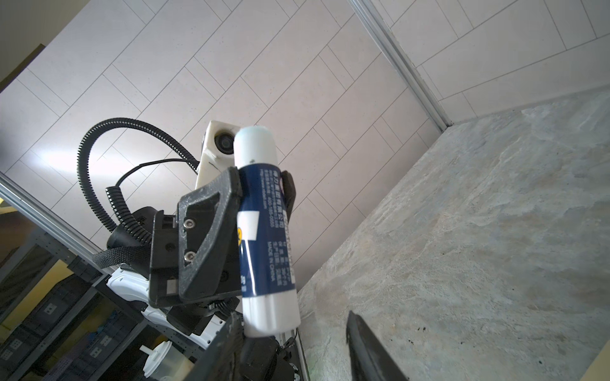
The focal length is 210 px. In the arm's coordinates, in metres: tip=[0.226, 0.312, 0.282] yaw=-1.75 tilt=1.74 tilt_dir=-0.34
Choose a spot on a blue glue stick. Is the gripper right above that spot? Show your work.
Blue glue stick: pixel (264, 231)
Spot straight below the gripper: (291, 328)
Offset right in the picture ≈ 0.017 m (measured parallel to the ground, though from here the point appears left of the landing spot)
Offset up in the picture ≈ 0.013 m
Picture right, in the arm's axes = (cos(yaw), sin(yaw)) = (cos(-1.75), sin(-1.75)) = (-0.178, -0.984)
Picture up, in the arm's axes = (-sin(yaw), cos(yaw)) = (0.984, -0.178)
Move = offset right × picture right + offset up × picture up = 0.017 × (-0.178, -0.984) + 0.013 × (0.984, -0.178) = (0.010, -0.019) m
Goal = tip + move = (0.226, 0.312) + (0.010, -0.019) = (0.236, 0.293) m
Length of the move = √(0.010² + (-0.019)²) = 0.021 m
Lined up (within 0.02 m)? 0.021 ≥ 0.02, so no
